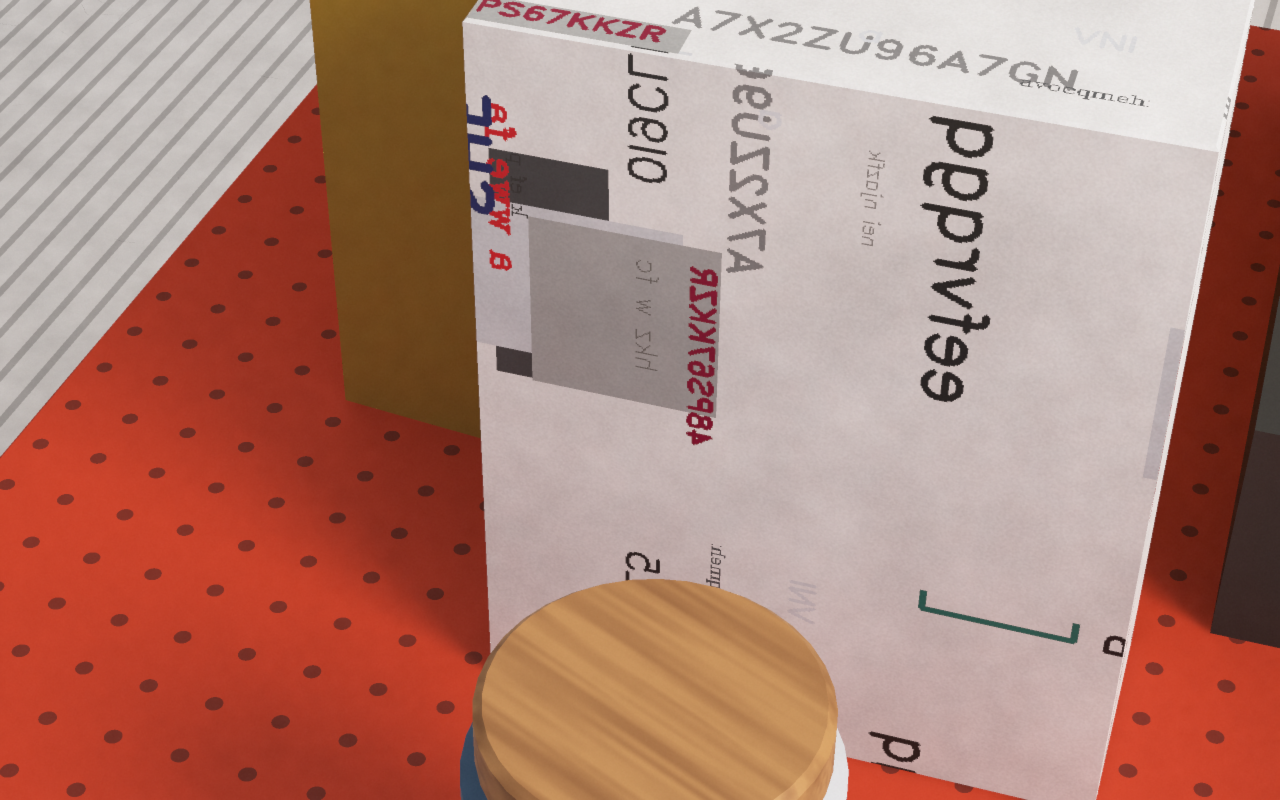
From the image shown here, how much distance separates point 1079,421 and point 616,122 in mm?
126

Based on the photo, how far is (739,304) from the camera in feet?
1.849

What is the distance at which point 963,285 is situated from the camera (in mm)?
541

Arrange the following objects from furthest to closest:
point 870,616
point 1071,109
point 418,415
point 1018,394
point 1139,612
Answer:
1. point 418,415
2. point 1139,612
3. point 870,616
4. point 1018,394
5. point 1071,109

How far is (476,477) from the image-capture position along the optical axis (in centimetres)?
73.4

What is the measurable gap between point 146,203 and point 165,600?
176.6 centimetres

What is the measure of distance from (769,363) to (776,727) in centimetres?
11.4

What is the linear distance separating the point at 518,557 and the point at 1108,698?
156mm

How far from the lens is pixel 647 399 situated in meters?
0.590

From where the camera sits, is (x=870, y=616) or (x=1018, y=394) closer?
(x=1018, y=394)

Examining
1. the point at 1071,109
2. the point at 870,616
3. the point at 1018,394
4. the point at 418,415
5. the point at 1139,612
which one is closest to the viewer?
the point at 1071,109

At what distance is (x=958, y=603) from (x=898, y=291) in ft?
0.308

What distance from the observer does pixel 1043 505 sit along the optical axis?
0.573 meters

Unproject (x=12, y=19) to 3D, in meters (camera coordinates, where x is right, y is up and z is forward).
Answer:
(-0.691, 0.419, 2.674)

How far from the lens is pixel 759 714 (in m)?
0.488

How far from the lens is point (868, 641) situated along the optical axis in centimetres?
61.8

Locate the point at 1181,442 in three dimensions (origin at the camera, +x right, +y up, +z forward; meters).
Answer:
(0.167, -0.013, 0.749)

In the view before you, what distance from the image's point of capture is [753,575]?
0.616 m

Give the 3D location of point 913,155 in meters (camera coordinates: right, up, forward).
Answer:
(0.059, 0.053, 0.524)

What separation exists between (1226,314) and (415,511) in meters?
0.278

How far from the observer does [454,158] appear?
2.245ft

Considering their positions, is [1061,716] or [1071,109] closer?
[1071,109]
